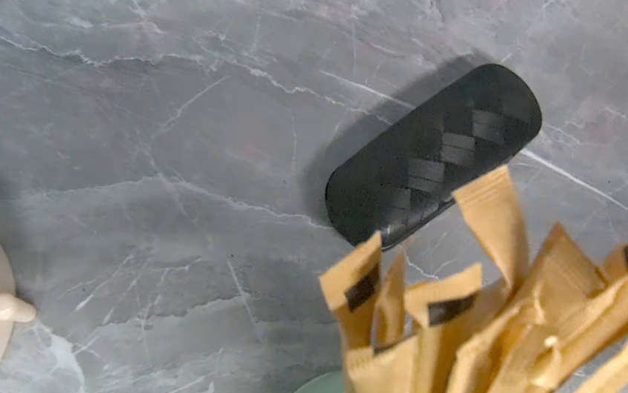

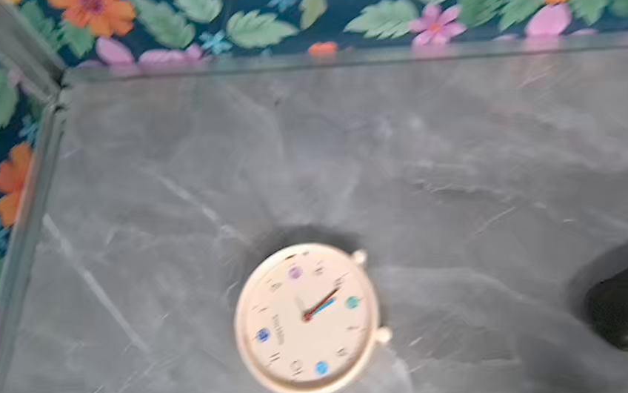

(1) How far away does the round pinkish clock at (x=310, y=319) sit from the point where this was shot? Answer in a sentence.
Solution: The round pinkish clock at (x=310, y=319) sits about 429 millimetres away.
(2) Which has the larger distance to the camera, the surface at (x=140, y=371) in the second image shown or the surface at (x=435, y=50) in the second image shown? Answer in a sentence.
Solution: The surface at (x=435, y=50) in the second image shown is further.
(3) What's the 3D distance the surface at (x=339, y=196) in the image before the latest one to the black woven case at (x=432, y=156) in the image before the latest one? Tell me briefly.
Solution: Straight line: 61 millimetres.
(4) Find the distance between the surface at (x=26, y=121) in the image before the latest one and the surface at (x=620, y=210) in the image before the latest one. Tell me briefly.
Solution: approx 401 millimetres
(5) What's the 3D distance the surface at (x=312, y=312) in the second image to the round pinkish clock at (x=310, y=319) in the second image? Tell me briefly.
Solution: About 5 millimetres, straight-line.
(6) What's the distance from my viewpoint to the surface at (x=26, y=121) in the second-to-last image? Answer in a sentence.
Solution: The surface at (x=26, y=121) in the second-to-last image sits about 314 millimetres away.
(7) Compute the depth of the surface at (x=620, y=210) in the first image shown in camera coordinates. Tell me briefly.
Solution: 349 millimetres from the camera.
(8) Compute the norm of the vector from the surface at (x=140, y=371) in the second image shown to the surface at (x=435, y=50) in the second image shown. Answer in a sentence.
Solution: My estimate is 439 millimetres.
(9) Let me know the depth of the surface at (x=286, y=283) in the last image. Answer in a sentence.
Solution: It's 447 millimetres away.
